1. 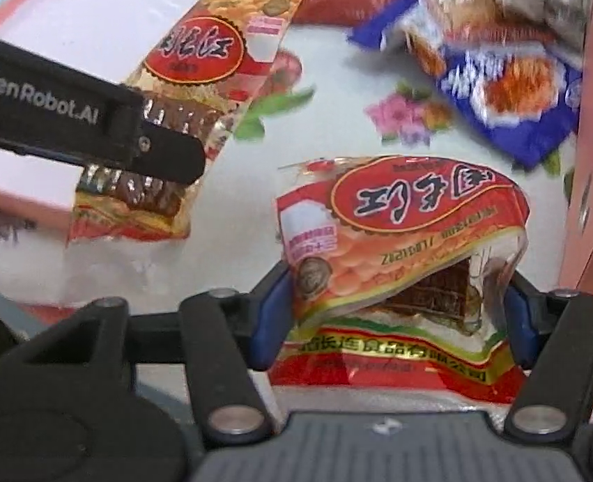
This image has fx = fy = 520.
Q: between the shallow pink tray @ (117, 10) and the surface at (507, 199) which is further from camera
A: shallow pink tray @ (117, 10)
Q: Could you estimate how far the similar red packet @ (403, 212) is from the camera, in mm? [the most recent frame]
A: 135
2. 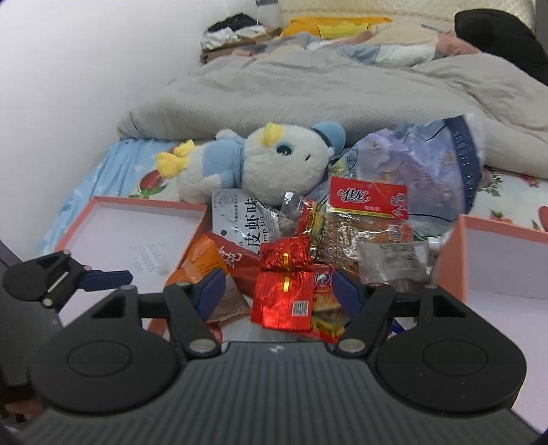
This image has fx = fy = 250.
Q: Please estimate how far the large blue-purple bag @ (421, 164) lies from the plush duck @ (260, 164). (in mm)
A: 201
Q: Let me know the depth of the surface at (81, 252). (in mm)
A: 376
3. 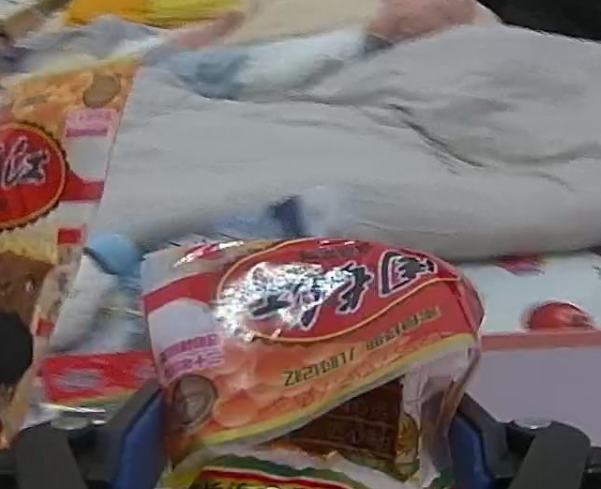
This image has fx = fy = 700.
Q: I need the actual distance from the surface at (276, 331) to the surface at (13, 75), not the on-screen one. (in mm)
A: 1295
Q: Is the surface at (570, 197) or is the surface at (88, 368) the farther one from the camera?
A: surface at (570, 197)
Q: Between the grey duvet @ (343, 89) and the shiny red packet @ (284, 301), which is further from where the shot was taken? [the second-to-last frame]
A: grey duvet
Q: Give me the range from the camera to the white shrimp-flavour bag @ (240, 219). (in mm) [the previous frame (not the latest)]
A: 335
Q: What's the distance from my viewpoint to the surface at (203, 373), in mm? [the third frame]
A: 129
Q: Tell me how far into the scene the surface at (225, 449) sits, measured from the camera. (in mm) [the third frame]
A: 120
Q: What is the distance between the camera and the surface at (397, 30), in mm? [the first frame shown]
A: 335
